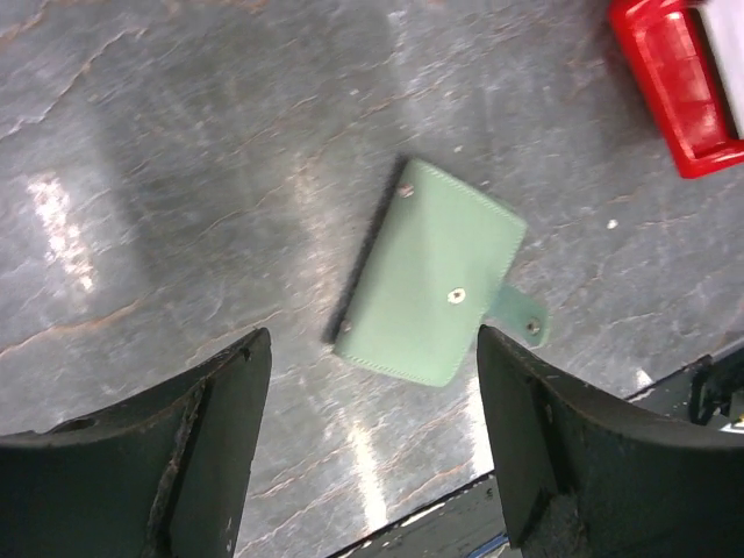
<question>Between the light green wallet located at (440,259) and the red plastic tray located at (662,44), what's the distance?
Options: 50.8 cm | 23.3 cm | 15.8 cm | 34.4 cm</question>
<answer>15.8 cm</answer>
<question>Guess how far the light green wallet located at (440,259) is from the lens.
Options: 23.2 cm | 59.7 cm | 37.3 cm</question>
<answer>23.2 cm</answer>
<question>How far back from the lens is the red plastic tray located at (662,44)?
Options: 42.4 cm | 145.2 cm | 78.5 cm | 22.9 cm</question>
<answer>22.9 cm</answer>
